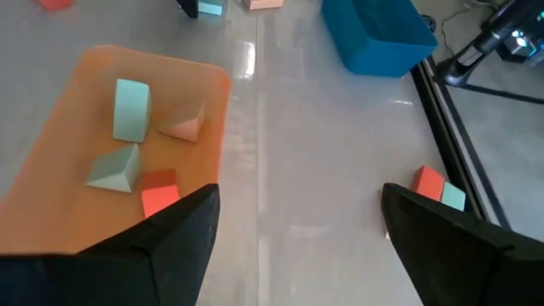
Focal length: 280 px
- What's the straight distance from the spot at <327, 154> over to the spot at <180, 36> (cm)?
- about 24.9 cm
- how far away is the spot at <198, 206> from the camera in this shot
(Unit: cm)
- about 8.4 cm
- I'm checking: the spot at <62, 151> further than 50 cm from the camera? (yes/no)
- no
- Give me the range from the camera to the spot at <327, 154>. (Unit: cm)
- about 33.1 cm
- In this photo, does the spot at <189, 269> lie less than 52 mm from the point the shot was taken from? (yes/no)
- no
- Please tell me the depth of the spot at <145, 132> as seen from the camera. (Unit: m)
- about 0.277 m
